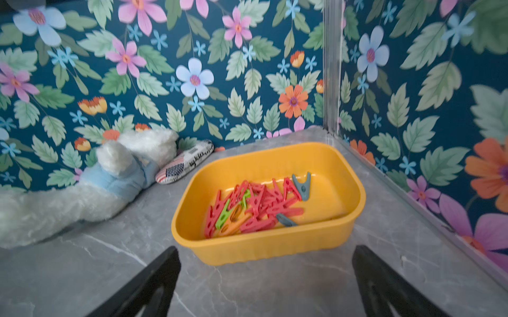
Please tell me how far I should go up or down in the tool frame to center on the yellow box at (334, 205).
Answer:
down by 10.5 cm
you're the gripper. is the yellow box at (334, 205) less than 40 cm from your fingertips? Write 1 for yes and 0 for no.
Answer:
1
